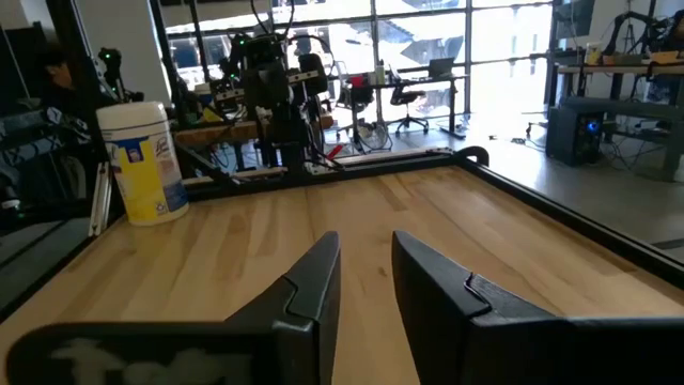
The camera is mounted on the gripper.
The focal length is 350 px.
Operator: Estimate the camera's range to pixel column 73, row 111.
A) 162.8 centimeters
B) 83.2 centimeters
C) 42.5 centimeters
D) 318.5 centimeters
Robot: B
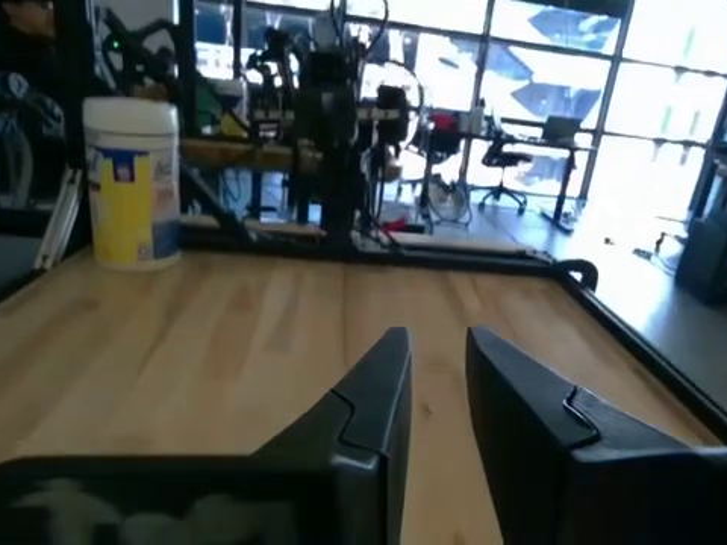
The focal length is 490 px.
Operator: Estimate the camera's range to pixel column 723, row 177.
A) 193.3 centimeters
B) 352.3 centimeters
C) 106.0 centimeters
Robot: B
